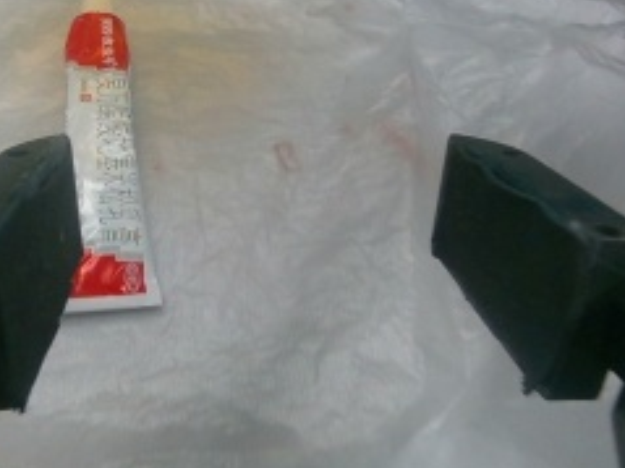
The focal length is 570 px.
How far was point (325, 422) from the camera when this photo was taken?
15.2 cm

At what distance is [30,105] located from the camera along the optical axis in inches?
7.49

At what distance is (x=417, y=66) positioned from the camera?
24.4 cm

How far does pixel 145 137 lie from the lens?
0.193 m

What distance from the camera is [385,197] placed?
201 millimetres

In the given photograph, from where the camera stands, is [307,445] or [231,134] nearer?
[307,445]

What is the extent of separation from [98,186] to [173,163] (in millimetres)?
29

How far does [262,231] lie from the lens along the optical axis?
18.2 centimetres

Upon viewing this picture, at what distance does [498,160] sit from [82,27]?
6.47 inches

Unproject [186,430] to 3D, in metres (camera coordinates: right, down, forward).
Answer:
(-0.032, 0.050, 0.143)

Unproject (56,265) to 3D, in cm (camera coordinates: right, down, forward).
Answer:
(-4.3, 0.5, 9.0)

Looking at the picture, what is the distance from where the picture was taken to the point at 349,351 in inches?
6.50

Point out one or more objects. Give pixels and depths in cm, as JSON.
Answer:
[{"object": "tube", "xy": [105, 171], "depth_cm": 17.4}]

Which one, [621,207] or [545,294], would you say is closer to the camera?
[545,294]

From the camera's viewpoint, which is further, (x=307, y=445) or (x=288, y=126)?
(x=288, y=126)

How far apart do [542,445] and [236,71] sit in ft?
0.533

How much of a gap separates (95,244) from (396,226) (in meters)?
0.097

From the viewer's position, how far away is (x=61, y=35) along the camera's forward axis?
21.5cm
